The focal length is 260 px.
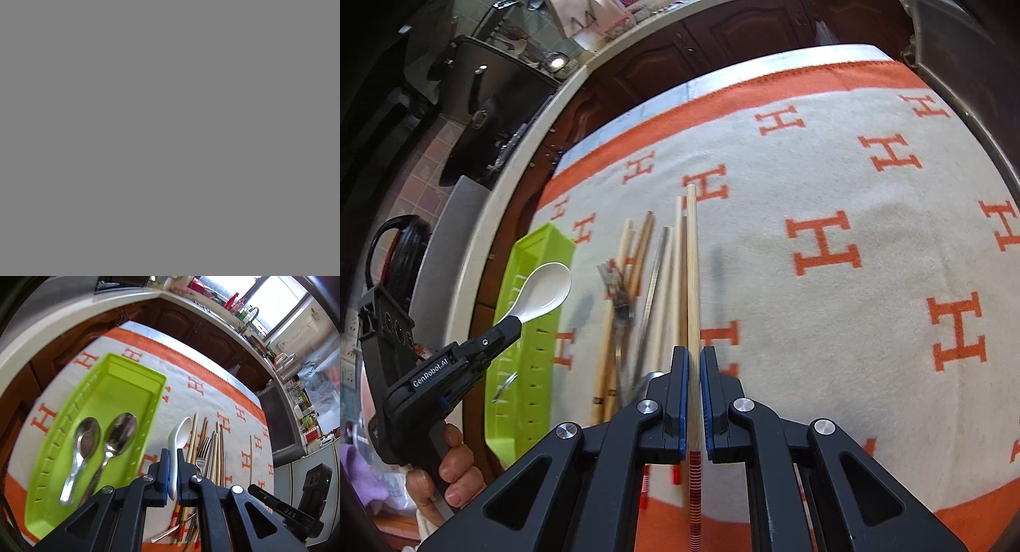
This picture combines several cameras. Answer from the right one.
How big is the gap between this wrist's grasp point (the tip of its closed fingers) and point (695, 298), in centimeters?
3.6

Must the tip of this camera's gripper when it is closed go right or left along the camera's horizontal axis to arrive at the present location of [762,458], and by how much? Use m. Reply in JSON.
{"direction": "right", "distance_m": 0.016}

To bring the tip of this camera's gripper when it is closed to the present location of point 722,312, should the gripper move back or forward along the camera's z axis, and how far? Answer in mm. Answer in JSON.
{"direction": "forward", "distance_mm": 52}

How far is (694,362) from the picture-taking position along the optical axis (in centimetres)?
12.1

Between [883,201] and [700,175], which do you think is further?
[700,175]

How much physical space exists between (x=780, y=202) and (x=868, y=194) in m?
0.071

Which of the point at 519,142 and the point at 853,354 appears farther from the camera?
the point at 519,142

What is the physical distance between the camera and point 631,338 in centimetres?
21.4

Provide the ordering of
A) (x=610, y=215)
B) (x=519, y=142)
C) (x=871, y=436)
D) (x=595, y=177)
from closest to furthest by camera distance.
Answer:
(x=871, y=436) → (x=610, y=215) → (x=595, y=177) → (x=519, y=142)

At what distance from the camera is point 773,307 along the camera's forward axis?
0.164m

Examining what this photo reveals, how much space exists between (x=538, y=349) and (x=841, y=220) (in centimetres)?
30.9

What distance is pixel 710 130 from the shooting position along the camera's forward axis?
256 mm

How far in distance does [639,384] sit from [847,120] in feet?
0.988

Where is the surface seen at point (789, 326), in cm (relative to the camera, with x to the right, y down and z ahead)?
(6.2, 2.2, 15.5)

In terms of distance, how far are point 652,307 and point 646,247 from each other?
0.061m

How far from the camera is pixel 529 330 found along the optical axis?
23.7 cm

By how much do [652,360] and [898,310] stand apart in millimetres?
177

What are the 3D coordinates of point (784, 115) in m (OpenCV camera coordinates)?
(0.096, -0.181, 0.211)

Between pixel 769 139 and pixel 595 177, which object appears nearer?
pixel 769 139

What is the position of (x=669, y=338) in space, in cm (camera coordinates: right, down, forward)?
(-1.6, 3.6, 19.5)

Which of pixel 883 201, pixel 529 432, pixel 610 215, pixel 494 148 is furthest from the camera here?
pixel 494 148

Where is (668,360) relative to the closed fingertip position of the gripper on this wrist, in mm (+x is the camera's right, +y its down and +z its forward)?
(-18, 15, 61)

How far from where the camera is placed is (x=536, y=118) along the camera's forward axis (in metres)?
0.515

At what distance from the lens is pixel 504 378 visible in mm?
282

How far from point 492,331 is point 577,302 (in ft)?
0.359

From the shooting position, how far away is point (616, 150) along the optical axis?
35.0 cm

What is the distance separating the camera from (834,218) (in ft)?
0.525
